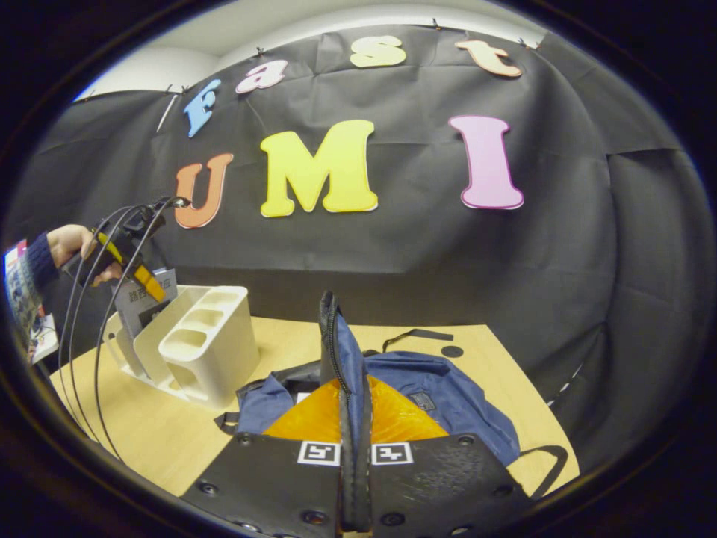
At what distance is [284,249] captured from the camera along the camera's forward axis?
0.70m

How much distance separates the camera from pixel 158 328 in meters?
0.34

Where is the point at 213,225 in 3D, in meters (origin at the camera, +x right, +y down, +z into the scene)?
(-0.506, -0.188, 0.749)

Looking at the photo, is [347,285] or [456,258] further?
[347,285]

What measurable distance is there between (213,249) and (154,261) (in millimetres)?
465

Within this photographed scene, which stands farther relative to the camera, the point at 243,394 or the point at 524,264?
the point at 524,264

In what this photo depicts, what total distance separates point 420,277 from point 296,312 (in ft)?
1.28

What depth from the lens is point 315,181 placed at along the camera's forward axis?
0.65m

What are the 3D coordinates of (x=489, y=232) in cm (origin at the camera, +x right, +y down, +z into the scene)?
(32.4, -10.9, 54.3)

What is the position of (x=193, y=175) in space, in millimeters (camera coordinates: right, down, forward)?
(-652, -447, 758)

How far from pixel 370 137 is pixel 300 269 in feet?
1.52

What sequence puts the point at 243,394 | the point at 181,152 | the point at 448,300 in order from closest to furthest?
the point at 243,394
the point at 448,300
the point at 181,152

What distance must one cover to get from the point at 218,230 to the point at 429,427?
87.5 cm

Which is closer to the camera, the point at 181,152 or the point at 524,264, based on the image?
the point at 524,264

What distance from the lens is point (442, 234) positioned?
0.57 metres

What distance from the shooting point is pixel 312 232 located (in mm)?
672

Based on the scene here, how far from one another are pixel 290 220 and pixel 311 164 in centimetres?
19.5

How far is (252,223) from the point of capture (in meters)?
0.72

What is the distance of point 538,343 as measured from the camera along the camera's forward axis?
0.56 m

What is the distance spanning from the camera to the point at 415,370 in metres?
0.39

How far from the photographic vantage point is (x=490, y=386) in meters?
0.38

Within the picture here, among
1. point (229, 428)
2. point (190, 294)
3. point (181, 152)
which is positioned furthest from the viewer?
point (181, 152)

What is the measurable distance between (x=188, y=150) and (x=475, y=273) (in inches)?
48.00
